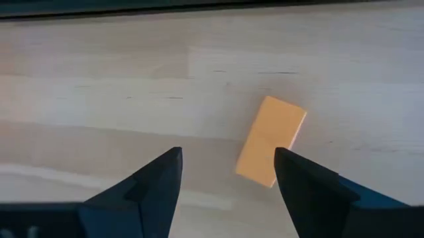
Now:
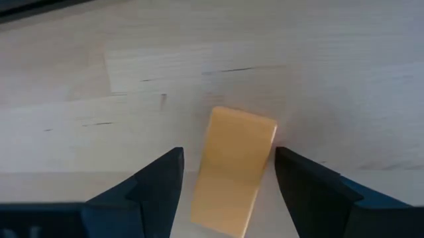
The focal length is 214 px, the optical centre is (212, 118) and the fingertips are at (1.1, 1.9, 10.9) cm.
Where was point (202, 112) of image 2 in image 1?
[254, 99]
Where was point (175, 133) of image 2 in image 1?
[231, 110]
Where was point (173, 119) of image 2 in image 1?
[232, 101]
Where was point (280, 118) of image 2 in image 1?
[309, 108]
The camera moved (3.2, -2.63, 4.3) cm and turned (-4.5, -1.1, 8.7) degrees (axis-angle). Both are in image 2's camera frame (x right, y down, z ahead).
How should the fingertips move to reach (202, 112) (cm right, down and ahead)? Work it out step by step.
Same point in image 1: (254, 99)
Lens distortion: small
Corrected for the turn = (254, 99) rotated by (4.5, 1.1, -8.7) degrees = (254, 75)
Parallax in x = 254 − 202 = 52 px
Pixels from centre = 254 − 212 = 42 px
Depth = (focal length × move right − pixels from centre × move ahead) ÷ parallax = (214 × 3.2 − 42 × 4.3) ÷ 52 = (684.8 − 180.6) ÷ 52 = 504.2 ÷ 52 = 9.7 cm
Right of the camera = (x − centre x) × depth ÷ focal length = (202 − 212) × 9.7 ÷ 214 = -0.5 cm
Down from the camera = (y − centre y) × depth ÷ focal length = (112 − 118) × 9.7 ÷ 214 = -0.3 cm
From the fingertips = (right, down, depth) − fingertips = (-0.5, -0.3, 9.7) − (1.1, 1.9, 10.9) = (-1.6, -2.2, -1.2) cm
Is that point where the fingertips would close? no
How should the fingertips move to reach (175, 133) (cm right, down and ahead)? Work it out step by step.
Same point in image 1: (231, 110)
Lens distortion: small
Corrected for the turn = (231, 110) rotated by (4.5, 1.1, -8.7) degrees = (233, 90)
Parallax in x = 233 − 175 = 58 px
Pixels from centre = 233 − 212 = 21 px
Depth = (focal length × move right − pixels from centre × move ahead) ÷ parallax = (214 × 3.2 − 21 × 4.3) ÷ 58 = (684.8 − 90.3) ÷ 58 = 594.5 ÷ 58 = 10.2 cm
Right of the camera = (x − centre x) × depth ÷ focal length = (175 − 212) × 10.2 ÷ 214 = -1.8 cm
Down from the camera = (y − centre y) × depth ÷ focal length = (133 − 118) × 10.2 ÷ 214 = 0.7 cm
From the fingertips = (right, down, depth) − fingertips = (-1.8, 0.7, 10.2) − (1.1, 1.9, 10.9) = (-2.9, -1.2, -0.7) cm
Is that point where the fingertips would close? maybe
